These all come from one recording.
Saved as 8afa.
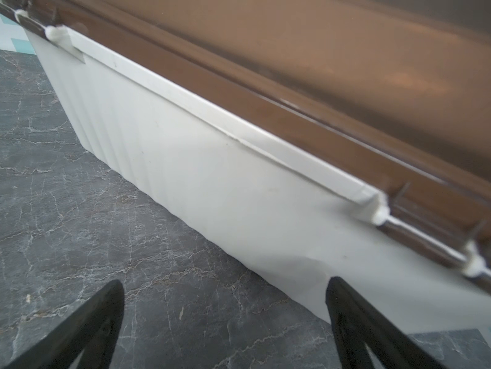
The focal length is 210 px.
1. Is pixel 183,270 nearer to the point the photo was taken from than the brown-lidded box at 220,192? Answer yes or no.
no
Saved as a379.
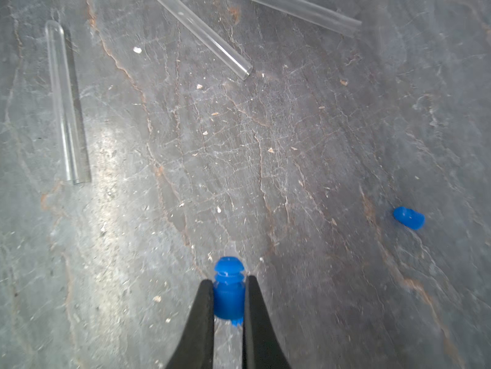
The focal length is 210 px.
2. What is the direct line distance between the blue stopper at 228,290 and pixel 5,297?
20.4 centimeters
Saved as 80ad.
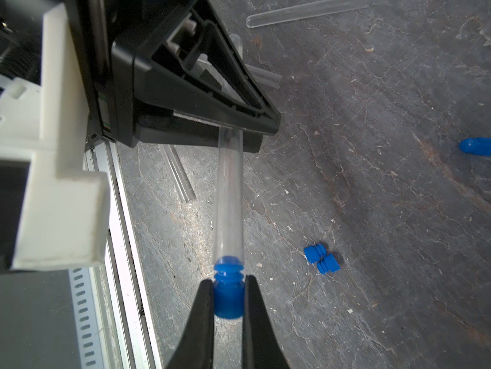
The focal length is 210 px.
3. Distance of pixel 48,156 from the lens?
5.6 centimeters
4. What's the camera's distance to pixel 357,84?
26.2 centimeters
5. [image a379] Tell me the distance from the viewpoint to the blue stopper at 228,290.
8.9 centimeters
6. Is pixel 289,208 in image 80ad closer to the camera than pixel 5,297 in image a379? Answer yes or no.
no
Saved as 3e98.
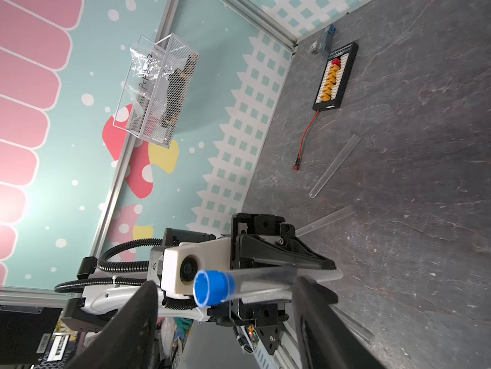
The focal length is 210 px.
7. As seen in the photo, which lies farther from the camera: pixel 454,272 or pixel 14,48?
pixel 14,48
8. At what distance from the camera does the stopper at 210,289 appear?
10.8 centimeters
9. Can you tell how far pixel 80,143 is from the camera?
54.6 centimeters
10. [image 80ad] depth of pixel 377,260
23.8 centimeters
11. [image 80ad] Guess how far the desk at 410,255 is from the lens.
23.4 centimeters
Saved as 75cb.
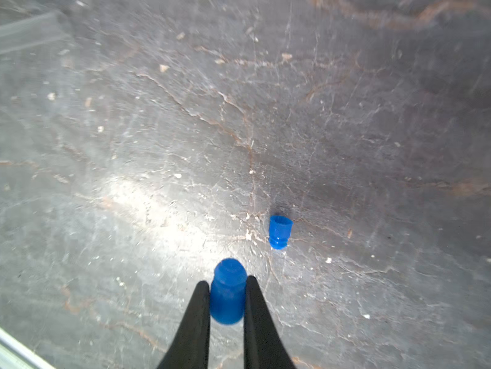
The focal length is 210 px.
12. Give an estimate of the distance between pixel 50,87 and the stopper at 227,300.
19.8 centimeters
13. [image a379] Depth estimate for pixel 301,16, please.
24.1 centimeters
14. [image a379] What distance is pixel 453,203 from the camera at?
24.6 centimeters
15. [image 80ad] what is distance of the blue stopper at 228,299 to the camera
8.8 centimeters
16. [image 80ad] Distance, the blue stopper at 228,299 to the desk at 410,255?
22.9 centimeters
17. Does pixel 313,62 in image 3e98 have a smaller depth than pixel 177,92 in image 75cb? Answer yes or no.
no
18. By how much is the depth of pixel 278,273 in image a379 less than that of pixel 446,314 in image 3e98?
8.7 centimeters
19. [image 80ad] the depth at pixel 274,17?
29.1 centimeters
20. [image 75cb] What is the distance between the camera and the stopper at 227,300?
8.7 centimeters
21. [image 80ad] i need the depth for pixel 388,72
25.8 centimeters
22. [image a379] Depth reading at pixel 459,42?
28.0 centimeters
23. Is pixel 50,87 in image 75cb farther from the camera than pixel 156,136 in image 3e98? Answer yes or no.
no
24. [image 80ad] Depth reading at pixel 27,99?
6.2 centimeters
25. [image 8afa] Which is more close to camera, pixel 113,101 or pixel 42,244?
pixel 113,101
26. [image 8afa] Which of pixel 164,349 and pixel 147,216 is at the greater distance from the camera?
pixel 147,216
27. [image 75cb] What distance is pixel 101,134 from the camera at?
15.2 centimeters
